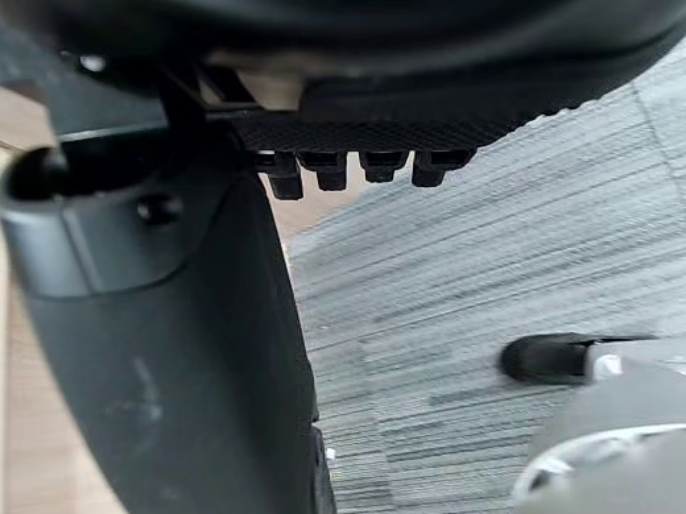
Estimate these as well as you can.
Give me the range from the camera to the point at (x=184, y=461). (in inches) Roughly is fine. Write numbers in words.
Three inches

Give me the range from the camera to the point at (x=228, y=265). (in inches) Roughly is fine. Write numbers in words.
Three inches

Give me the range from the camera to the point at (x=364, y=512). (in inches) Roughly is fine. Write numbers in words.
Twenty-four inches

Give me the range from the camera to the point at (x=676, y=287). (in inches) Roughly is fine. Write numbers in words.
Nineteen inches

